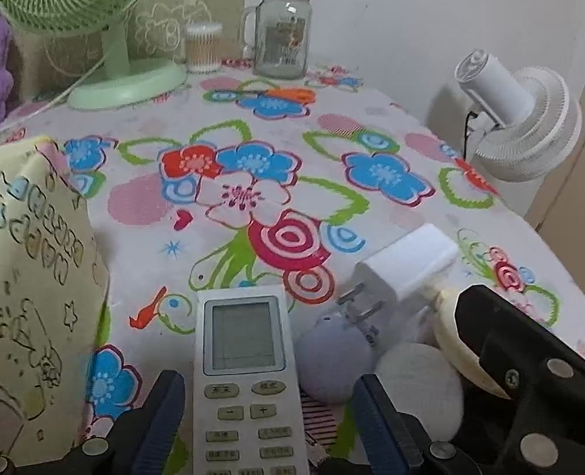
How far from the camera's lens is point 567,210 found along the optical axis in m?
0.95

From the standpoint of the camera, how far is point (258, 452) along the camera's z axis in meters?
0.11

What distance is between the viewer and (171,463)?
0.12 metres

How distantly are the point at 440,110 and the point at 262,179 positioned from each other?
0.68m

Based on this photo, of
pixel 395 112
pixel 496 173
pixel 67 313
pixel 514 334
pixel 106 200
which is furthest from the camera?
pixel 496 173

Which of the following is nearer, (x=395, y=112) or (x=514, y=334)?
(x=514, y=334)

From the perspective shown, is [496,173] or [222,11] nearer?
[222,11]

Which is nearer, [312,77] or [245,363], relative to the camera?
[245,363]

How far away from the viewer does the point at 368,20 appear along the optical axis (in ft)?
1.91

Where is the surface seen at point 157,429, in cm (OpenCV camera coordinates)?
(-3.4, 4.8, 7.6)

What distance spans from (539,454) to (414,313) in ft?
0.49

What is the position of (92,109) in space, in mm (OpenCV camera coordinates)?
(-247, -172, 383)

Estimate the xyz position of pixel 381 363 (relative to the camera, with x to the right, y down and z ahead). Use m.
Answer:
(0.041, 0.056, 0.153)

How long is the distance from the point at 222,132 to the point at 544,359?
12.77 inches

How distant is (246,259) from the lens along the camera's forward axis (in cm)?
21.2

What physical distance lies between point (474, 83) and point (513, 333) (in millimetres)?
655

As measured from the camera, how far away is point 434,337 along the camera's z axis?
0.600 ft

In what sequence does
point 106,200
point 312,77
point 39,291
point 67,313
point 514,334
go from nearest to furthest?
point 514,334 → point 39,291 → point 67,313 → point 106,200 → point 312,77

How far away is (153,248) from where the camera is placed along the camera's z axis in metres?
0.21

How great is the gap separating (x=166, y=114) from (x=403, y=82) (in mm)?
540

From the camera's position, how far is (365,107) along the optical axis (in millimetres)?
427

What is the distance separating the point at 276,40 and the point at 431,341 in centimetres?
42.7

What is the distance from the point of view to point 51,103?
0.39 meters
